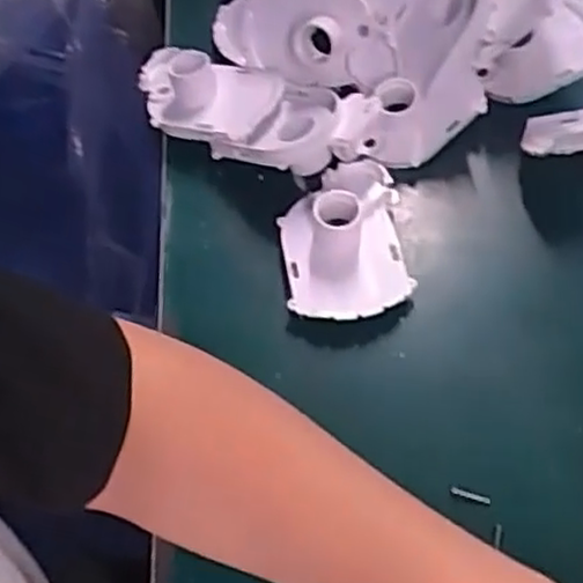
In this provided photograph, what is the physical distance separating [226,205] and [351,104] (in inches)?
3.83

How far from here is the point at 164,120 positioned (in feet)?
1.662

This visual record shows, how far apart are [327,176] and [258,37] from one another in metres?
0.107

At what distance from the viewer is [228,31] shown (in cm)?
55.0

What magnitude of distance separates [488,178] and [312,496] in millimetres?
251

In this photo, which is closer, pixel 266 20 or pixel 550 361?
pixel 550 361

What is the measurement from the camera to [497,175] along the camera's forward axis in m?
0.504

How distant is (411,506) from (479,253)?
7.15 inches

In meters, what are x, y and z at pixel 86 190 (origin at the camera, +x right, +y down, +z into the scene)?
(-0.203, -0.101, 0.819)

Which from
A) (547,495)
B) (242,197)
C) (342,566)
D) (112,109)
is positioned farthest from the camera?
(112,109)

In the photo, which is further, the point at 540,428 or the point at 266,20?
the point at 266,20

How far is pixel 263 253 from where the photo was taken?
0.475 m

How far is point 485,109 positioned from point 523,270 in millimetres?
110

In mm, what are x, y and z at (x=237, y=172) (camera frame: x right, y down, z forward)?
(-33, -73, 501)

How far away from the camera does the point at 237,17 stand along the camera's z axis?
1.771ft

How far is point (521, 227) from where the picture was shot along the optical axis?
0.471 m

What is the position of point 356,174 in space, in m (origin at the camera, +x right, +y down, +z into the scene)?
(0.040, -0.071, 0.490)

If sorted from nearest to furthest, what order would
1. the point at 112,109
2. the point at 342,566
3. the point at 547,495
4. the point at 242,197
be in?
the point at 342,566
the point at 547,495
the point at 242,197
the point at 112,109

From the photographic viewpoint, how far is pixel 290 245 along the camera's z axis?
46.9cm

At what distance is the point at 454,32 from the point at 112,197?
0.419m

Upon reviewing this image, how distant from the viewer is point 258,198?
1.620 feet

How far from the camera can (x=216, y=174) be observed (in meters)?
0.501

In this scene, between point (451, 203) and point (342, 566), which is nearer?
point (342, 566)
